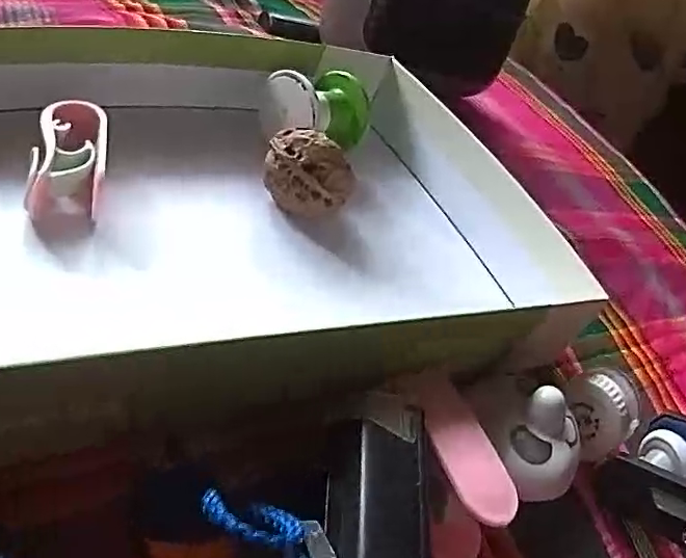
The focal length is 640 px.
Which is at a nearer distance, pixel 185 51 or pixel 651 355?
pixel 185 51

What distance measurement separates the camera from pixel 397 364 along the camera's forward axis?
15.8 centimetres

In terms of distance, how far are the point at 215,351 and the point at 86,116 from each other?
0.376 feet

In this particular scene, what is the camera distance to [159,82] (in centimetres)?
23.0

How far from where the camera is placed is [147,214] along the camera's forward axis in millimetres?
191

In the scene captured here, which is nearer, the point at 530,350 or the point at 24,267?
the point at 24,267

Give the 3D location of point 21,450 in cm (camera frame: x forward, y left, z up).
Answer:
(11.5, 6.5, -3.5)

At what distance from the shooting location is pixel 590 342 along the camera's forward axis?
0.813 feet

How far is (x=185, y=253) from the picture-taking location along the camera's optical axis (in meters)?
0.19

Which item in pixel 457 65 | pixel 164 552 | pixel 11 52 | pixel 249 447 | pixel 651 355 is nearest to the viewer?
pixel 164 552

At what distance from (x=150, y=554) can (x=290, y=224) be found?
0.13 meters

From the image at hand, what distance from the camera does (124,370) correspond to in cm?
11.0

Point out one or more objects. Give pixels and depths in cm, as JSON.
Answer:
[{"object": "pink clip", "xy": [67, 168], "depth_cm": 18.1}, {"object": "box", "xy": [44, 386], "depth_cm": 10.3}]

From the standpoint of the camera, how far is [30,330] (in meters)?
0.14

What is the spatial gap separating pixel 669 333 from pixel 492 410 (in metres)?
0.17

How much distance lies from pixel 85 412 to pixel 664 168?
1071 mm

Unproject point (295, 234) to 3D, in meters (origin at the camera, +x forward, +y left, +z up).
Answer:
(0.213, 0.015, 0.015)

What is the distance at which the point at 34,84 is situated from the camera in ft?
0.67
